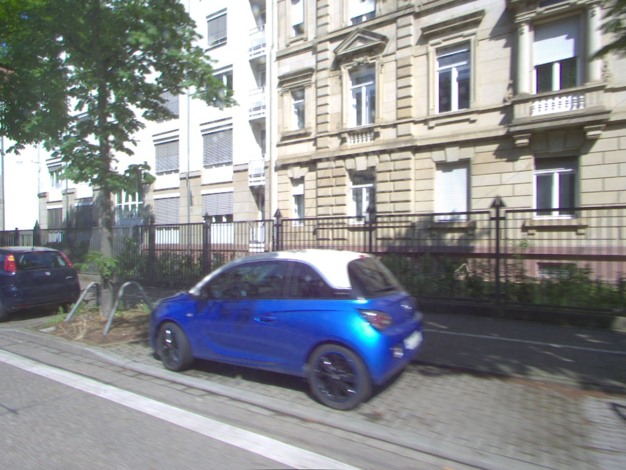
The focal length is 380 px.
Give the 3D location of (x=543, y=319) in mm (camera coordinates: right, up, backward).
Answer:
(4036, -1431, -6908)

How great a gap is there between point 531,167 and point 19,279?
13969 mm

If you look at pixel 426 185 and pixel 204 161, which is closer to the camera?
pixel 426 185

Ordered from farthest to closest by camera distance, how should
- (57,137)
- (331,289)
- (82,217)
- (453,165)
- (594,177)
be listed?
(82,217)
(453,165)
(594,177)
(57,137)
(331,289)

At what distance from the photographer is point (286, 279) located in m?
4.02

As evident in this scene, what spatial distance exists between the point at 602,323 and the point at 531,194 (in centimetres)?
669

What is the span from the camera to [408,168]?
46.1 ft

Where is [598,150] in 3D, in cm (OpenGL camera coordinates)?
(822, 234, -1153)

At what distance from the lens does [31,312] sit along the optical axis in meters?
8.50

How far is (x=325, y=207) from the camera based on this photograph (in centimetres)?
1570

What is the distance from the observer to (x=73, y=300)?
338 inches

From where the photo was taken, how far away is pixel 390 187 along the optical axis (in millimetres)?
14354

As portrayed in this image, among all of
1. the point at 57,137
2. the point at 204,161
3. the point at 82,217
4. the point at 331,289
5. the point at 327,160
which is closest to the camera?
the point at 331,289

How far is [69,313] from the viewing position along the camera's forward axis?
7735 millimetres

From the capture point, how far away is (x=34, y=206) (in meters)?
34.0

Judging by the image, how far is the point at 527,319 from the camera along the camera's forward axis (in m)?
7.03

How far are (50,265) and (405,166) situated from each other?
11272 mm

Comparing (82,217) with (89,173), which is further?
(82,217)

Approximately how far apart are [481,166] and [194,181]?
13.5 metres

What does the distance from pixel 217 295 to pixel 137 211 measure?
20600 mm

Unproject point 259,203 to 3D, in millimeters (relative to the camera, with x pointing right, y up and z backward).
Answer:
(-2592, 1446, -18560)

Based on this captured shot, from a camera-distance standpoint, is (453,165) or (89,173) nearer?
(89,173)

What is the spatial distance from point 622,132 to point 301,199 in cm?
1107
